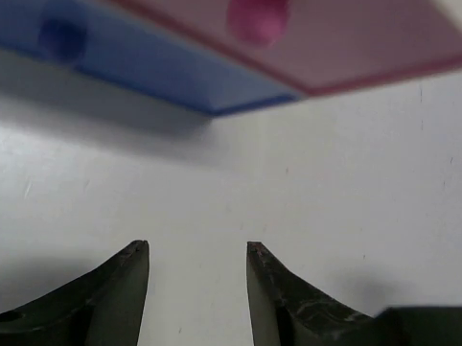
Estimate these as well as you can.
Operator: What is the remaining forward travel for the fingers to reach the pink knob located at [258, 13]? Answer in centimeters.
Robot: 3.4 cm
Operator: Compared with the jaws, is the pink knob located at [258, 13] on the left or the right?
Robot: right
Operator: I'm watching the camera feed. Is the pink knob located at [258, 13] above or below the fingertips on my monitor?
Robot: above
